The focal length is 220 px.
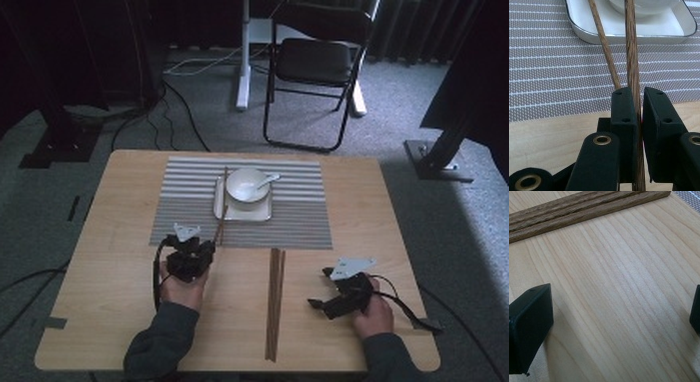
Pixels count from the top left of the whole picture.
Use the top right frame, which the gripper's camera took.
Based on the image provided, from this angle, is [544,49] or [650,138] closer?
[650,138]

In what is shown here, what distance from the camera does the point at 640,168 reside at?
89 millimetres

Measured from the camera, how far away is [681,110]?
0.665 feet

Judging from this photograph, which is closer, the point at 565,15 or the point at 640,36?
the point at 640,36

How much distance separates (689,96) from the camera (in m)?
0.213

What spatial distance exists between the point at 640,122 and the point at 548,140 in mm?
90

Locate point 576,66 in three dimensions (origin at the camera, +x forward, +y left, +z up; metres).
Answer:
(0.207, 0.026, 0.027)

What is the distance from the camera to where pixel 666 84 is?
0.708 feet

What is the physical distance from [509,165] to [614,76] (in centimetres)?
11.2

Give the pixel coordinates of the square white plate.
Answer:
(580,26)

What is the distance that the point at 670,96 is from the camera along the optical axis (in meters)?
0.208

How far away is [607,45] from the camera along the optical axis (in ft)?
0.687

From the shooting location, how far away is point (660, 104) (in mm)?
89

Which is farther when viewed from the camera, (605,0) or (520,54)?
(605,0)

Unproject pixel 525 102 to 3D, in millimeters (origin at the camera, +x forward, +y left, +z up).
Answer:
(178, 63, -6)

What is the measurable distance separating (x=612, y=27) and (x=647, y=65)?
0.060 m

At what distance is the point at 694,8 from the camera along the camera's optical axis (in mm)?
304

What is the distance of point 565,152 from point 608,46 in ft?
0.355

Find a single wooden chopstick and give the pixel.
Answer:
(632, 60)
